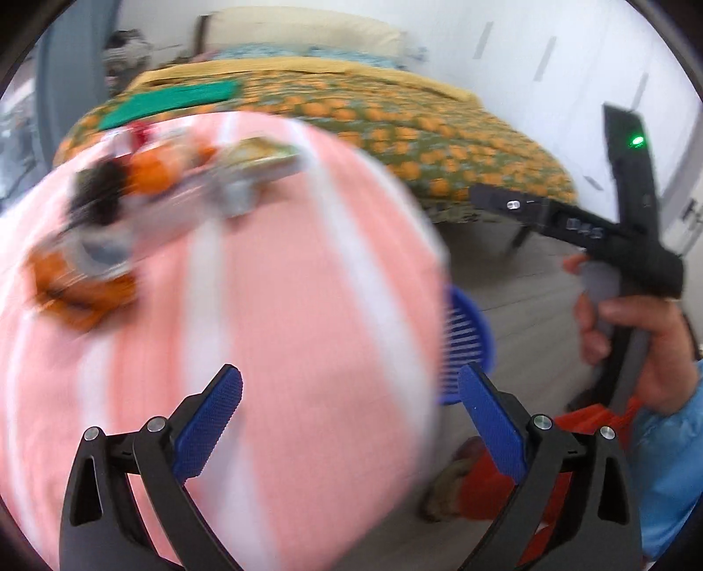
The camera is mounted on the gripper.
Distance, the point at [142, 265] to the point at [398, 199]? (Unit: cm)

25.2 centimeters

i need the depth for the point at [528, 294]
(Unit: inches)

37.8 inches

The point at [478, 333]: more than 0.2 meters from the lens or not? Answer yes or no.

yes

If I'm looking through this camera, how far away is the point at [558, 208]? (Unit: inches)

4.2 inches

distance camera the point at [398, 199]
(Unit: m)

0.274 meters

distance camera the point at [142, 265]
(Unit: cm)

15.9 centimeters

